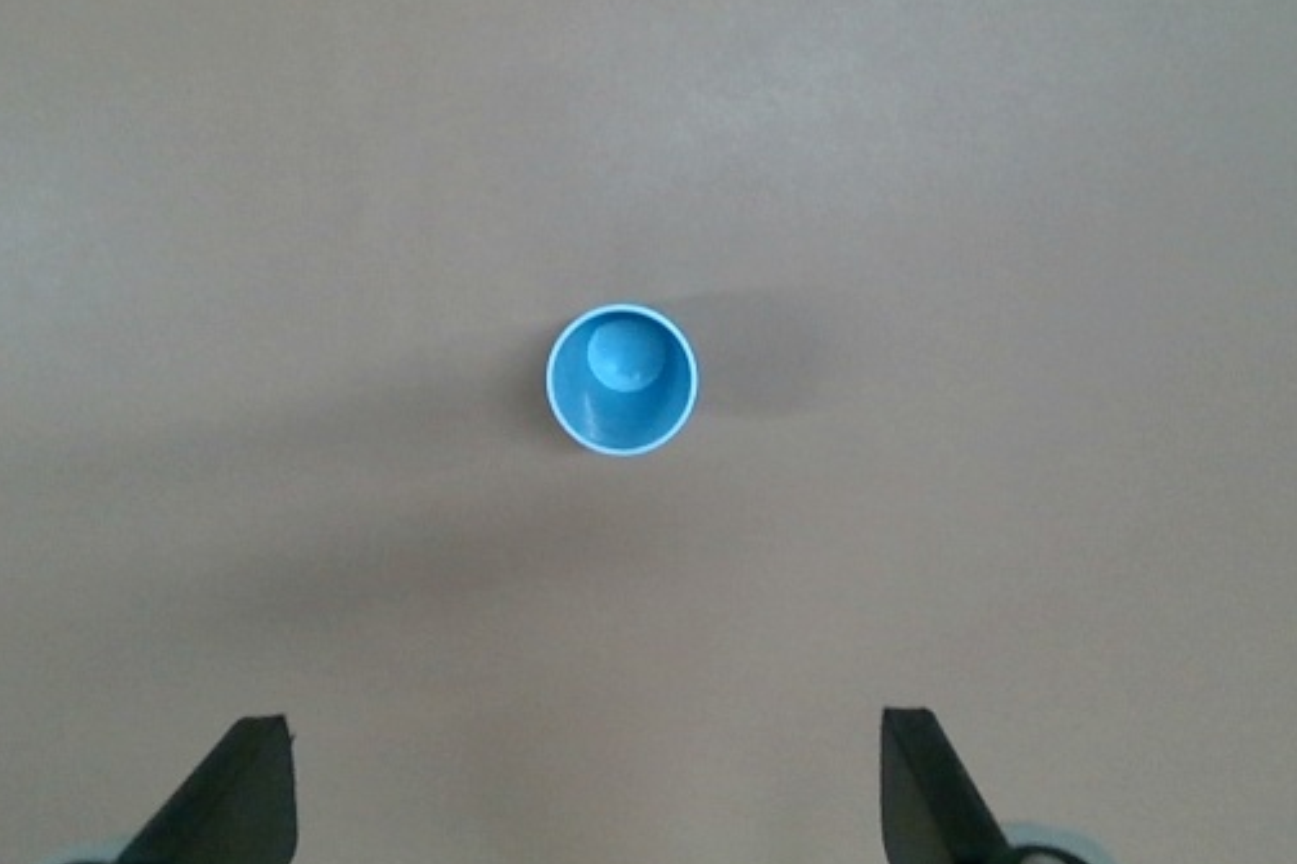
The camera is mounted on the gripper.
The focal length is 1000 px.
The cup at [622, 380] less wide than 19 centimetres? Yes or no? Yes
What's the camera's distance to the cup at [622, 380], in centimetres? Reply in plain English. Seen from the camera, the cup at [622, 380] lies at a depth of 60.8 centimetres.
